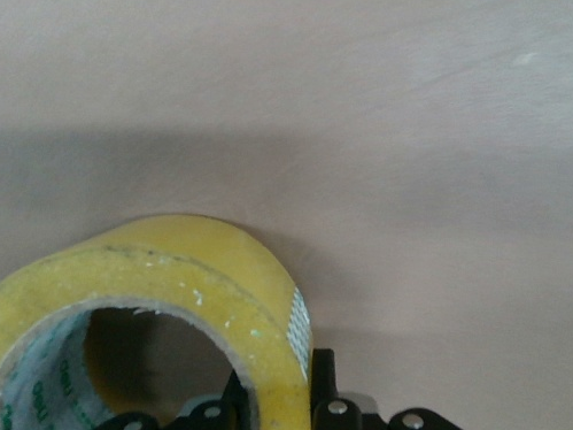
The straight-line distance between the spot at (162, 135) and the tape located at (176, 281) is 0.063 meters.
The straight-line distance between the spot at (156, 185) and the spot at (340, 60) is 0.078 meters.
The straight-line distance between the spot at (457, 299) and the spot at (210, 416) is 0.097 meters.
The straight-line distance between the spot at (264, 255) and the spot at (557, 391) is 0.126 meters.
In the comparison between the spot at (156, 185) and the spot at (210, 416), the closer to the camera is the spot at (210, 416).
